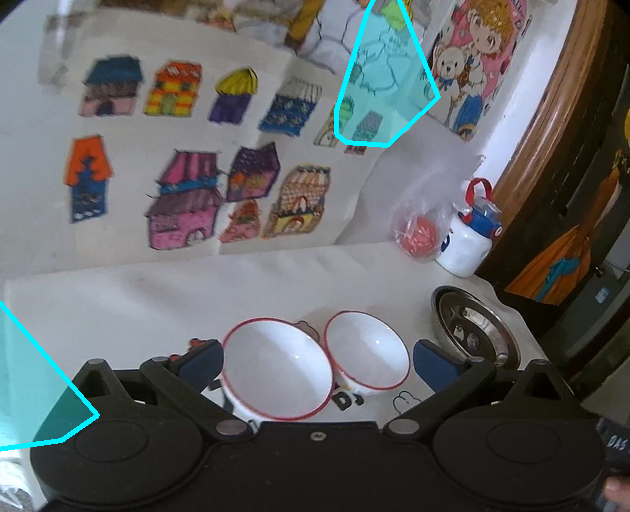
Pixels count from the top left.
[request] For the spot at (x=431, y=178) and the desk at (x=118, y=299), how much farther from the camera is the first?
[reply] 26.6 centimeters
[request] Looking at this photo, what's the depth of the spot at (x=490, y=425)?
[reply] 5.1 centimeters
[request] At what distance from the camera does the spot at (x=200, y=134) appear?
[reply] 22.1 centimeters
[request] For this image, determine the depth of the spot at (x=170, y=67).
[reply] 16.3 centimeters
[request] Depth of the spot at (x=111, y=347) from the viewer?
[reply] 18.7 centimeters
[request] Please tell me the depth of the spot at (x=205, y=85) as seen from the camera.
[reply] 19.1 centimeters
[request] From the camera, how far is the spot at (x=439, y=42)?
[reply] 27.7 centimeters
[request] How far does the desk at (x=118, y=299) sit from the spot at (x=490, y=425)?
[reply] 27.7 centimeters
